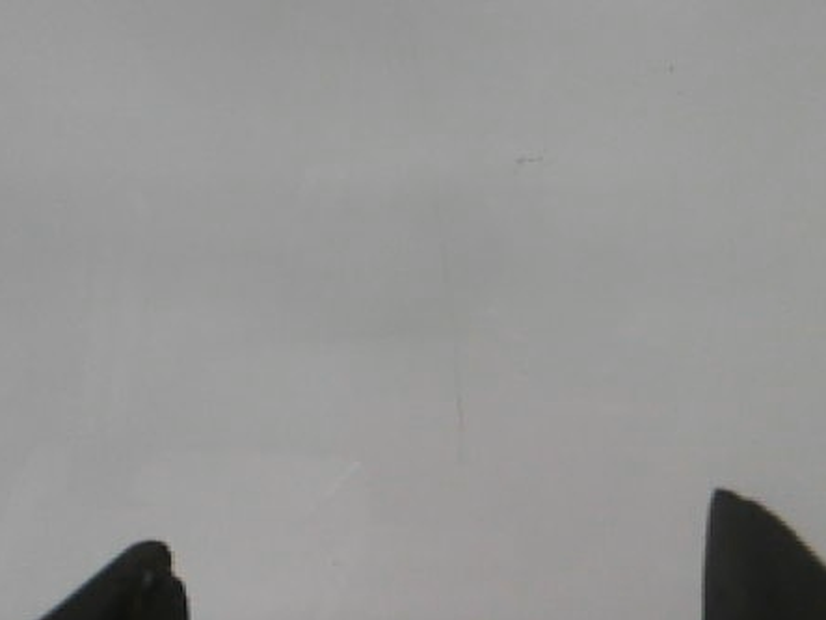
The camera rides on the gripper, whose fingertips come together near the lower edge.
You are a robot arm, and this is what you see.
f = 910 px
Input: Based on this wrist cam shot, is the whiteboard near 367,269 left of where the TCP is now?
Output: Yes
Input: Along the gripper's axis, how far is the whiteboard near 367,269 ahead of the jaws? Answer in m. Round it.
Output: Around 0.22m
